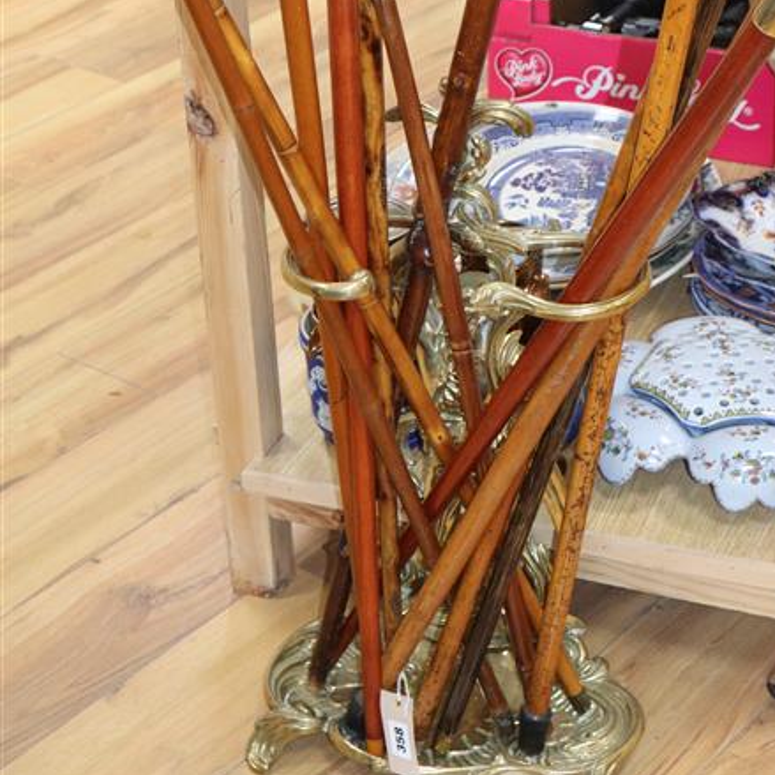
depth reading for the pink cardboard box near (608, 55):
11 feet.
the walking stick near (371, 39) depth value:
7 feet.
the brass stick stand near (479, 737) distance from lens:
8 feet.
